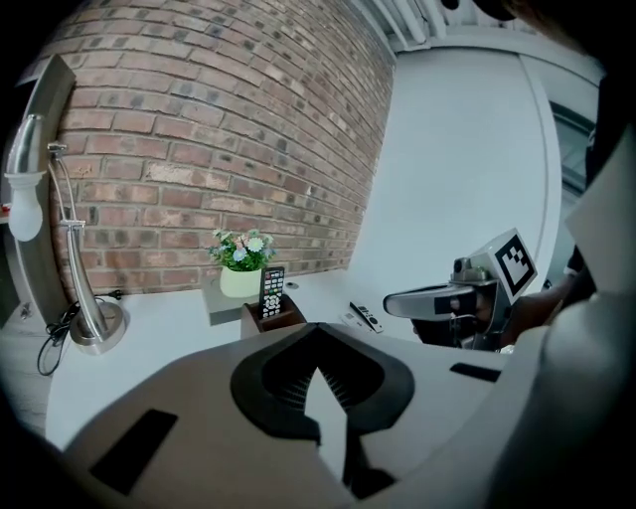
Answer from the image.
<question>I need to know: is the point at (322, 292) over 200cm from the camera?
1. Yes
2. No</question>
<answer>2</answer>
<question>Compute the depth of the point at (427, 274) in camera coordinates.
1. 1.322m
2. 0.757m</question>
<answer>2</answer>
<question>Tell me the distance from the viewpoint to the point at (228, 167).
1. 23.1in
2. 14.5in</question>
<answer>2</answer>
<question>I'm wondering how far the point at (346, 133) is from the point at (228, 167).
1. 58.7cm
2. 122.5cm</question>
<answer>1</answer>
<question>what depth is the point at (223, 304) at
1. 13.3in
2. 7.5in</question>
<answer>1</answer>
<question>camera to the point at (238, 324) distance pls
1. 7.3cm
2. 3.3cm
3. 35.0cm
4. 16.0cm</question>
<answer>3</answer>
